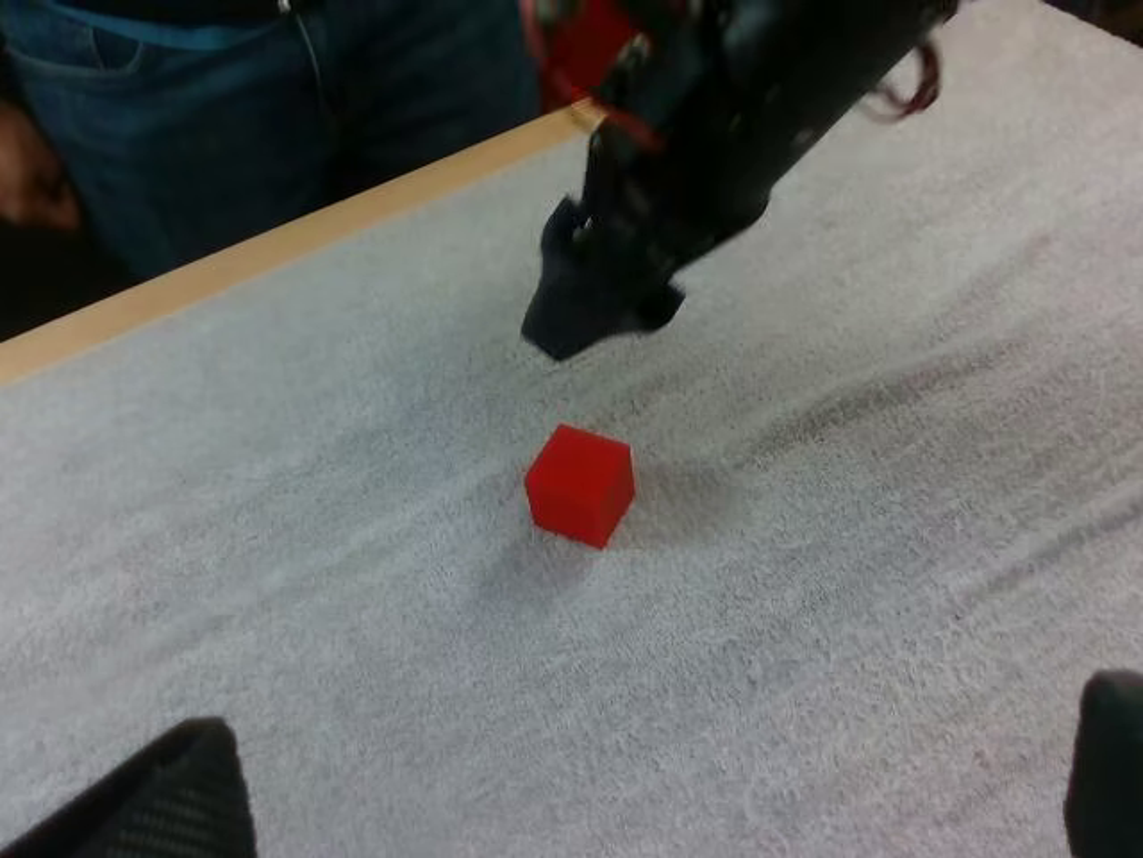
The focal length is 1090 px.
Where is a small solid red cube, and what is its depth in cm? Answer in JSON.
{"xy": [581, 478], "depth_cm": 50.0}
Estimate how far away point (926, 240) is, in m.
0.625
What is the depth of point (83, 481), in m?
0.577
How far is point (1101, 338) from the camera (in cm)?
56.4
